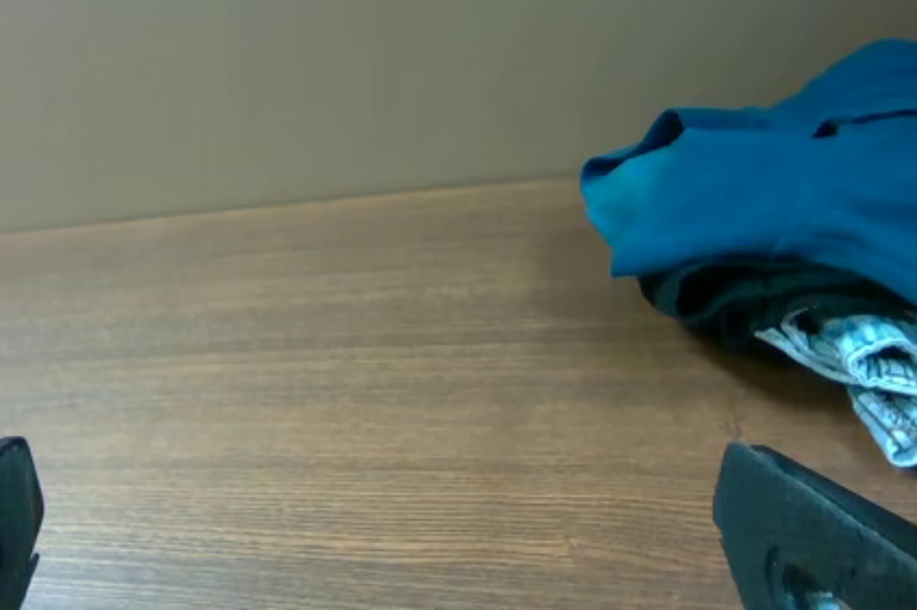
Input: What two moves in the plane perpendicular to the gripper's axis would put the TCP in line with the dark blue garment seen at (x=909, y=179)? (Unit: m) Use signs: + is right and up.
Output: 0.227, -0.042
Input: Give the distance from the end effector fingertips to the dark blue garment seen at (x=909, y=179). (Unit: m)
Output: 0.319
